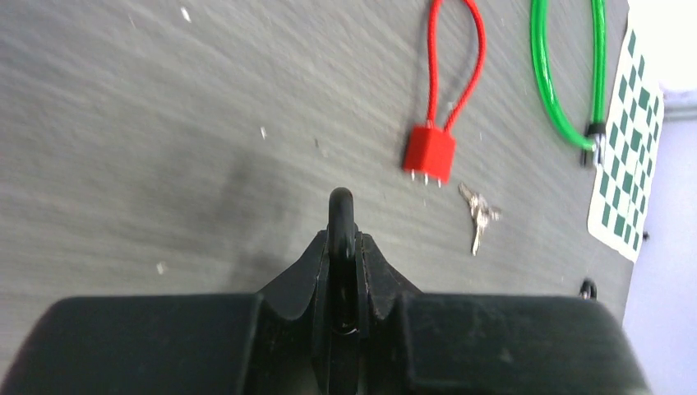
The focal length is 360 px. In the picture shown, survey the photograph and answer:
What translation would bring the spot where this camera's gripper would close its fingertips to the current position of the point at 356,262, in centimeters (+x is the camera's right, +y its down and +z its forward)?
(0.6, 0.1, -4.1)

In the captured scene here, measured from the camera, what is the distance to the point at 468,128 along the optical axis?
279 mm

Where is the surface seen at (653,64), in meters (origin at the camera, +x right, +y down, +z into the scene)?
(0.549, -0.240, 0.632)

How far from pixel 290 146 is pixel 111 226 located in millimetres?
84

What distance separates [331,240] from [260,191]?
0.07 m

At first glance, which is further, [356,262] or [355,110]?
[355,110]

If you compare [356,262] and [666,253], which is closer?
[356,262]

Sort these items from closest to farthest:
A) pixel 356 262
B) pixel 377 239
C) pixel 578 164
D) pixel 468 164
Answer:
pixel 356 262, pixel 377 239, pixel 468 164, pixel 578 164

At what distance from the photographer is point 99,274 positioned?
0.429 ft

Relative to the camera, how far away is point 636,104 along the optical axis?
58.2 cm

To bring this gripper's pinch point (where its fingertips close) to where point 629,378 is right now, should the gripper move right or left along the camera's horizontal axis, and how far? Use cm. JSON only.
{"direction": "right", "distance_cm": 2.7}

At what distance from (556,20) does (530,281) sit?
0.901 feet

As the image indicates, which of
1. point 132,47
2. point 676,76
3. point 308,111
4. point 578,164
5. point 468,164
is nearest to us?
point 132,47

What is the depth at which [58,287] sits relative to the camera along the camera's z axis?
0.12m

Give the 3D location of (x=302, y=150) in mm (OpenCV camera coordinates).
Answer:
(-24, -25, 183)

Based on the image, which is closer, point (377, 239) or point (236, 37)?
point (236, 37)

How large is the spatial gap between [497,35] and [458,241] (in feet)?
0.57

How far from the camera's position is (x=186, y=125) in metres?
0.15

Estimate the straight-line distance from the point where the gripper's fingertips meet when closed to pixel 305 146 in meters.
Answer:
0.06

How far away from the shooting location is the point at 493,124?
11.86 inches

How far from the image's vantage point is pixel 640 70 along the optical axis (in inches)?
22.97

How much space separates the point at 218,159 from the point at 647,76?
0.76m

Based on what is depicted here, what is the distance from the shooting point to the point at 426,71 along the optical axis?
239 mm

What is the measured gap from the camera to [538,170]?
368mm

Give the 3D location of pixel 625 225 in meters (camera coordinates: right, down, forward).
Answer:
(0.479, 0.046, 0.609)

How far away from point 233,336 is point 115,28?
0.459 feet

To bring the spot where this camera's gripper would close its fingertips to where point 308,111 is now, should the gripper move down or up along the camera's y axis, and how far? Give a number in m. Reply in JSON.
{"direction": "up", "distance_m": 0.063}
